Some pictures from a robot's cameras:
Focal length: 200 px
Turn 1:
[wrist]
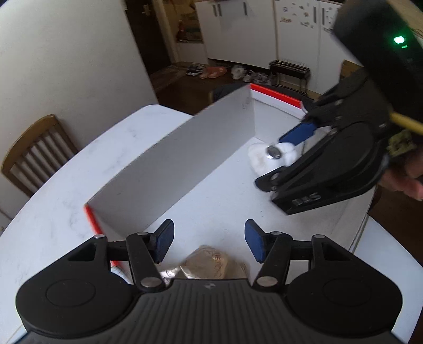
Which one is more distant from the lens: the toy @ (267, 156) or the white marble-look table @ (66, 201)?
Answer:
white marble-look table
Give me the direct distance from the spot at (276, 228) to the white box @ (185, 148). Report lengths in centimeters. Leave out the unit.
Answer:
15.8
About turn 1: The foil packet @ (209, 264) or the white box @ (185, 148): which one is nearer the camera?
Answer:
foil packet
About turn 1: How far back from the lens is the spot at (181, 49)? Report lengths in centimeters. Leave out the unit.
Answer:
241.9
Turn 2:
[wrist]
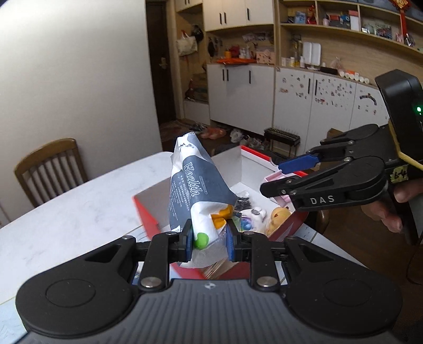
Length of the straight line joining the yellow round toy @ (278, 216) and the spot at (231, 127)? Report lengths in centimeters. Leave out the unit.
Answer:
243.5
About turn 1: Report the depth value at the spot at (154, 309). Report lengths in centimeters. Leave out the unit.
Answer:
4.6
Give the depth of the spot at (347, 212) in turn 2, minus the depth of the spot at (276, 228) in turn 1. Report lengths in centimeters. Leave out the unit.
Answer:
112.5
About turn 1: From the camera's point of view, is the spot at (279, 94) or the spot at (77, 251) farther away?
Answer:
spot at (279, 94)
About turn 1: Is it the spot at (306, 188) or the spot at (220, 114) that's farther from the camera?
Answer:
spot at (220, 114)
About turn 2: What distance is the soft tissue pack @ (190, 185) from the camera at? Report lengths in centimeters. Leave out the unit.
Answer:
14.6
